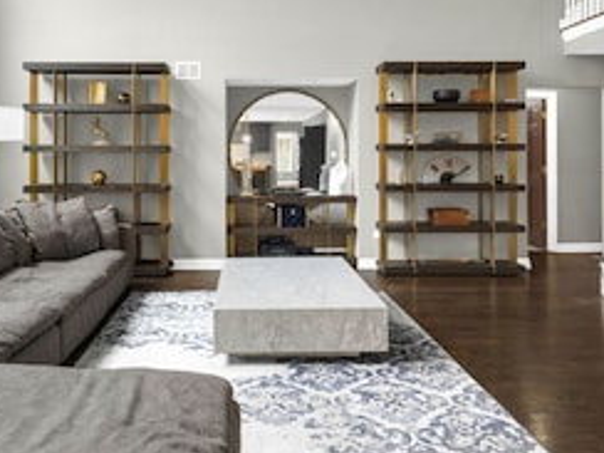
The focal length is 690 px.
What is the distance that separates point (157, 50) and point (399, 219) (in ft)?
9.91

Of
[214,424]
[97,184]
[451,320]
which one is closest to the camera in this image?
[214,424]

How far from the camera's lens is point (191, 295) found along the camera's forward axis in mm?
5615

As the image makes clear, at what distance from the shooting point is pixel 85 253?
5220mm

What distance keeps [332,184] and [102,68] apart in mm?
2763

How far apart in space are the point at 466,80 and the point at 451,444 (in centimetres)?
493

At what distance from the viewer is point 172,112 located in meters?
6.81

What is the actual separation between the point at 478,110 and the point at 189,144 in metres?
2.90

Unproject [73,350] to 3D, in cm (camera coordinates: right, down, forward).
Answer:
(-127, 67, 381)

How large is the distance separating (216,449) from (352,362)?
6.91ft

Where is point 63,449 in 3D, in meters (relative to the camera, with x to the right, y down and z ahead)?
(-0.58, 0.53, 1.69)

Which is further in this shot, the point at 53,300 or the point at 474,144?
the point at 474,144

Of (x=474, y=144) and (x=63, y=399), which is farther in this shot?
(x=474, y=144)

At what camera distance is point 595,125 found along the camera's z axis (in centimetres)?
830

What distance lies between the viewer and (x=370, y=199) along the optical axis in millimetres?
7071

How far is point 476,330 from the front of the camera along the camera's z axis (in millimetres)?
4646

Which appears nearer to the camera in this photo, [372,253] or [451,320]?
[451,320]

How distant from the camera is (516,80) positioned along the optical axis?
688 centimetres

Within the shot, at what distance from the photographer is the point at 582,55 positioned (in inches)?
281

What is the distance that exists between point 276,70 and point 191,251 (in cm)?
204

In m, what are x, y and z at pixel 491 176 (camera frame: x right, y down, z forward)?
(1.82, -0.51, 6.78)

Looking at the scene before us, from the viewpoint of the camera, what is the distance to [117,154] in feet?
22.5

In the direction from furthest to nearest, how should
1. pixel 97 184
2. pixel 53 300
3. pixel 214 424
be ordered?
pixel 97 184 → pixel 53 300 → pixel 214 424
